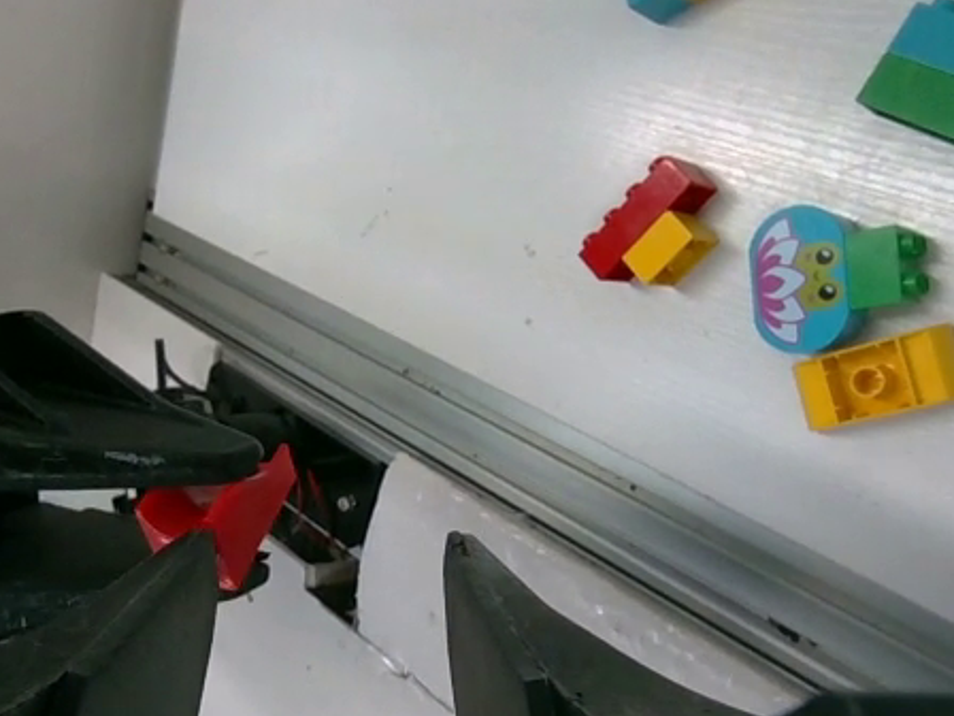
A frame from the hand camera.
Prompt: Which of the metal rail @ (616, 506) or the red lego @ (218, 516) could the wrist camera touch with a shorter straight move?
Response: The red lego.

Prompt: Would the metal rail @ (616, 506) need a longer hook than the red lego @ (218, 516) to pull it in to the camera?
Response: Yes.

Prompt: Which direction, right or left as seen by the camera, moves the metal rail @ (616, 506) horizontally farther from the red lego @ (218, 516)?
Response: Right.

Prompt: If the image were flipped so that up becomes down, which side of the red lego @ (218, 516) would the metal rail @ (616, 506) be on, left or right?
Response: Right.

